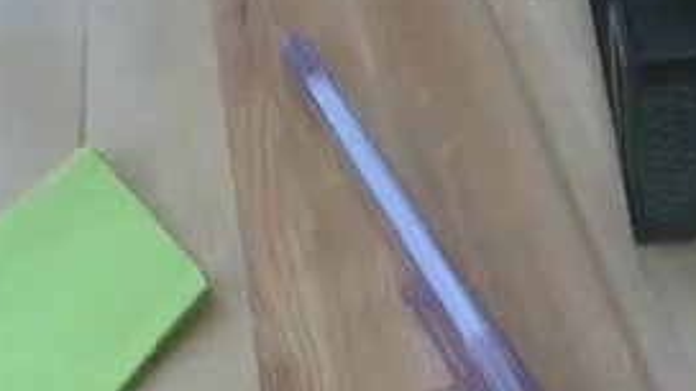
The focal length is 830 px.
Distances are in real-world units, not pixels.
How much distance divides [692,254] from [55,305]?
15.2 cm

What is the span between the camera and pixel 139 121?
25.0 cm

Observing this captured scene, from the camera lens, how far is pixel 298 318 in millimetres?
189

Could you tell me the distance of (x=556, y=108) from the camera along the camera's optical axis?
0.196m

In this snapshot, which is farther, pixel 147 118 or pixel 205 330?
pixel 147 118

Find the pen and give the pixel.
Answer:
(433, 261)

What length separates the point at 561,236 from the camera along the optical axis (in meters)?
0.175

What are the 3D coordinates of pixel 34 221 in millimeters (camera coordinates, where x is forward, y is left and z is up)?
(232, 82, -7)

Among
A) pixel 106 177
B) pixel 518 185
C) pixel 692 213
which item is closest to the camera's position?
pixel 692 213

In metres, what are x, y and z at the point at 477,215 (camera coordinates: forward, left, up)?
(0.187, -0.029, -0.005)

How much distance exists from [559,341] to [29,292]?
13.5 centimetres

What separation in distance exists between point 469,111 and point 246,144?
2.39 inches

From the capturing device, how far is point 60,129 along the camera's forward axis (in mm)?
261

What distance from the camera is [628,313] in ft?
0.523

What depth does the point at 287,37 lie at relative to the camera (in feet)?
0.812

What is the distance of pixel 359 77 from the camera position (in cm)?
22.7

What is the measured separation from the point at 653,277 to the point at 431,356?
0.159 feet

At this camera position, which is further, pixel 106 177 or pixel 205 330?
pixel 106 177
